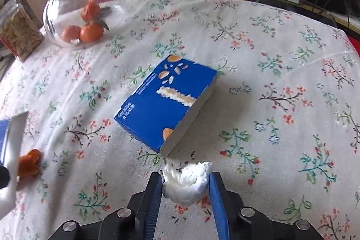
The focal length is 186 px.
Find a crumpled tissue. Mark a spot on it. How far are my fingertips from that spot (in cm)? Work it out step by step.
Where the fingertips would meet: pixel (187, 181), depth ~ 12.9 cm
Crumpled tissue: pixel (186, 181), depth ~ 12.6 cm
Forward = object depth - fingertip depth = 12.6 - 12.9 = -0.3 cm
Right of the fingertips ~ 0.0 cm
Down from the fingertips ~ -0.1 cm
Distance = sqrt(forward**2 + right**2 + down**2) = sqrt((-0.3)**2 + 0.0**2 + (-0.1)**2) = 0.3 cm
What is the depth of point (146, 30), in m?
0.244
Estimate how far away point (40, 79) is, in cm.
23.4
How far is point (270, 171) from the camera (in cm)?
14.8
